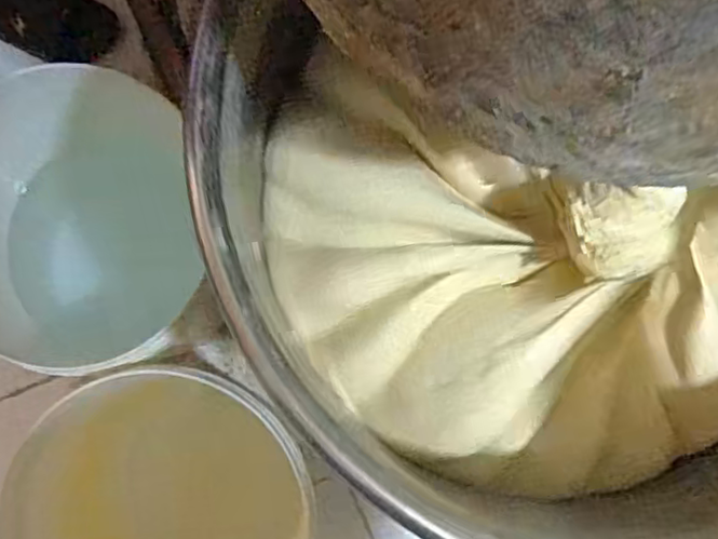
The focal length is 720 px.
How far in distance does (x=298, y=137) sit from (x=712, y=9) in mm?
377

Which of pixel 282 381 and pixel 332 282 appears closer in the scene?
pixel 282 381

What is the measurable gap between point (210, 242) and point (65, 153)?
605mm

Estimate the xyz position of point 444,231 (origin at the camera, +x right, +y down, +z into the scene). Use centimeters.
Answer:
(6.2, -2.6, 54.5)

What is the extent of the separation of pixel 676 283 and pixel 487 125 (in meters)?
0.315

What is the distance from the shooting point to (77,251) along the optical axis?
0.894m

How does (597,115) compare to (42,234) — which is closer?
(597,115)

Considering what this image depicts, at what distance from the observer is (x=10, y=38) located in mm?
1021

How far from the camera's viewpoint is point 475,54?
256 millimetres

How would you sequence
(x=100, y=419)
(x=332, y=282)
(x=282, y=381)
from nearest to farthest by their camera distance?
(x=282, y=381) < (x=332, y=282) < (x=100, y=419)

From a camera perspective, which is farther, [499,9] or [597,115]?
[597,115]

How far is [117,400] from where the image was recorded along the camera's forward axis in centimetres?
82.2

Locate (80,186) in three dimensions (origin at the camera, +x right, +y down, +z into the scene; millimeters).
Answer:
(-357, -103, 908)

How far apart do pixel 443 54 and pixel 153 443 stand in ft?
2.405

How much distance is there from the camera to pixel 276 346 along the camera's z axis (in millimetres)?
375

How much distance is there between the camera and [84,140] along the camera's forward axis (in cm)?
91.4

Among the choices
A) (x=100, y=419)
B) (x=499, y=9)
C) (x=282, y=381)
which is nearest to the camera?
(x=499, y=9)

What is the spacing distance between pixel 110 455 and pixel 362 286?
1.479 feet

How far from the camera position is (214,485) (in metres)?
0.934

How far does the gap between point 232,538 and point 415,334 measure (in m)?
0.548

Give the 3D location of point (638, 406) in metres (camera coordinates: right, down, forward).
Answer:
(0.218, 0.110, 0.567)

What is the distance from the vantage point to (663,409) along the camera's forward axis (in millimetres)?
569

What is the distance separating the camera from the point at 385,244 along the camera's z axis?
54.7cm
